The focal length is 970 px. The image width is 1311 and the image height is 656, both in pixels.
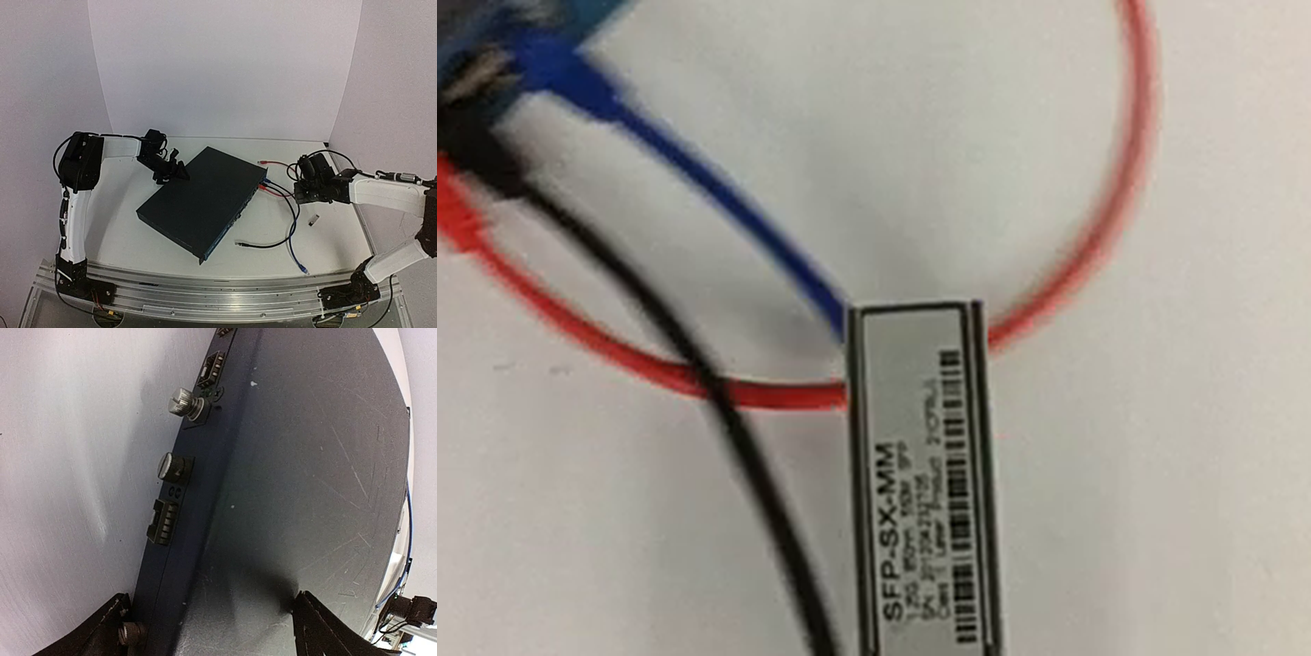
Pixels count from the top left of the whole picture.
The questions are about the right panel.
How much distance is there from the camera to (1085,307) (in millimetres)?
239

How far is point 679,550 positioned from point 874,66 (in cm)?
13.6

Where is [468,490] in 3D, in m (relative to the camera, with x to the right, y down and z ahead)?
(-0.096, 0.038, 0.213)

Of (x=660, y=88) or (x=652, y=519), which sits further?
(x=660, y=88)

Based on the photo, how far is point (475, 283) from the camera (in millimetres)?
229

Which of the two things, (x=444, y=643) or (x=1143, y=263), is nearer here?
(x=444, y=643)

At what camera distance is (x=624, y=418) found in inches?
8.71

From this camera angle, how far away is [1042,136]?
25.3 centimetres

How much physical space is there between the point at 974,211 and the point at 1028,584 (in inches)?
3.69

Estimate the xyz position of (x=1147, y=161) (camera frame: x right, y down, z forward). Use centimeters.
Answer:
(7.4, -4.5, 25.3)

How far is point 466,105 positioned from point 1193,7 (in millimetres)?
208

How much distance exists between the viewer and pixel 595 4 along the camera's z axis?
0.798 feet

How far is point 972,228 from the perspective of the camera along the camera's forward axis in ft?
0.798

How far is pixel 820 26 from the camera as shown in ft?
0.851

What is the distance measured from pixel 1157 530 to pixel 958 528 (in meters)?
0.131

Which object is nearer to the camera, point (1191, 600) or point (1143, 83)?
point (1191, 600)

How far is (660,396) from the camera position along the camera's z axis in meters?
0.224
